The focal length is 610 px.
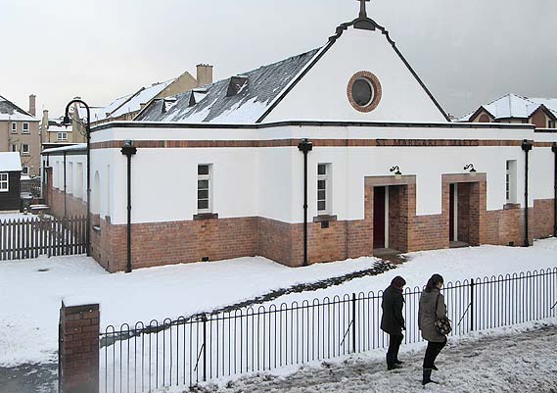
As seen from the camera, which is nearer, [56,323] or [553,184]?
[56,323]

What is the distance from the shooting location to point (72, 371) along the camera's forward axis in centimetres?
902

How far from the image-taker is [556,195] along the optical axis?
2726 centimetres

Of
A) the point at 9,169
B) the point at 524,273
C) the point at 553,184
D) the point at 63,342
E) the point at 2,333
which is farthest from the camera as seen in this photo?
the point at 9,169

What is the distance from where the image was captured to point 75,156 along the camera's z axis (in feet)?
99.2

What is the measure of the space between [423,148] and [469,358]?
12.1 metres

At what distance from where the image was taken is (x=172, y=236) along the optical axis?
20.5m

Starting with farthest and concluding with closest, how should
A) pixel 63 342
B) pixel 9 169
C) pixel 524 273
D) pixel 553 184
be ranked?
pixel 9 169
pixel 553 184
pixel 524 273
pixel 63 342

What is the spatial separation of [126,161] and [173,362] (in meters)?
9.93

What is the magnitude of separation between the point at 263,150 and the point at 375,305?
29.3 ft

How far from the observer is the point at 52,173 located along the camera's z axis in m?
39.0

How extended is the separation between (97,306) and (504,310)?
935cm

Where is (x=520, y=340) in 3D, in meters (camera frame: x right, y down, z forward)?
(4.90, 2.92, 12.26)

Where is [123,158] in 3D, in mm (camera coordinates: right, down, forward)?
(-4949, -1223, 19593)

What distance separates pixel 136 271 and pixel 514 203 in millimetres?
14940

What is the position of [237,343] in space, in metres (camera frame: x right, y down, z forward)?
(-0.81, 2.89, 12.01)

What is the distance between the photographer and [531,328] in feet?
43.1

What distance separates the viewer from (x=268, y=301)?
15.4 m

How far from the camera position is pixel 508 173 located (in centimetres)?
2461

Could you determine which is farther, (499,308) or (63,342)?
(499,308)

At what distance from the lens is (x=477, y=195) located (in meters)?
23.4

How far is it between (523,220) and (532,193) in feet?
4.68

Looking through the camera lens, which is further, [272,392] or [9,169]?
[9,169]
